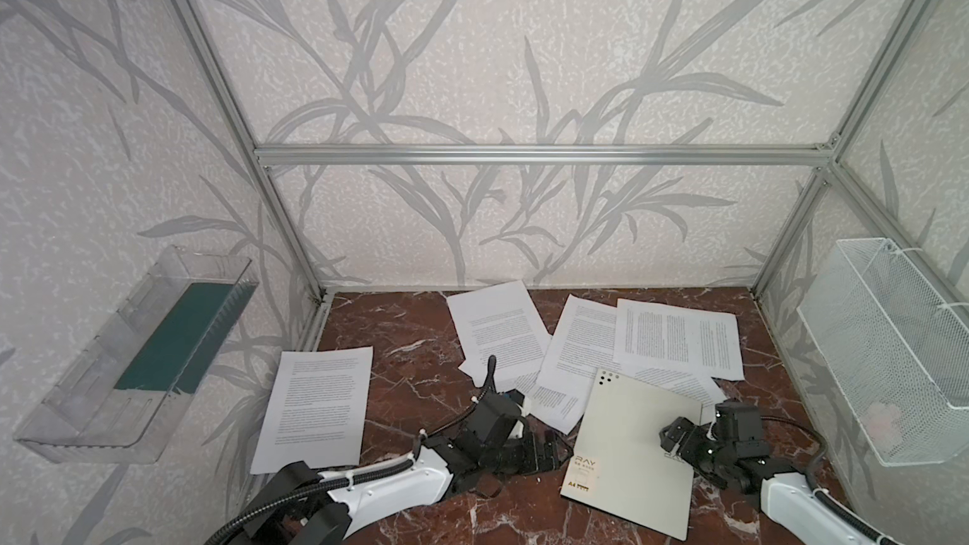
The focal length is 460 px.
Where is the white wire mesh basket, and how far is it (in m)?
(904, 386), 0.800 m
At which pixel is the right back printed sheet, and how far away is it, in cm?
(705, 342), 113.8 cm
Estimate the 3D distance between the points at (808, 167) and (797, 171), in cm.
2.0
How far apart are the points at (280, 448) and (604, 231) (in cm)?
87.8
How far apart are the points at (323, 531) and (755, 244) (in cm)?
116.1
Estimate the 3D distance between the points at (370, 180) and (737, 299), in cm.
96.5
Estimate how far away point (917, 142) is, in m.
0.795
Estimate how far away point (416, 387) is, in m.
1.046
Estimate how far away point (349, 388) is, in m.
1.046
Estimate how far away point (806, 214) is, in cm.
106.5
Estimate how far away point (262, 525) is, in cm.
44.9
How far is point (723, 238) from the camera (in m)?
1.166
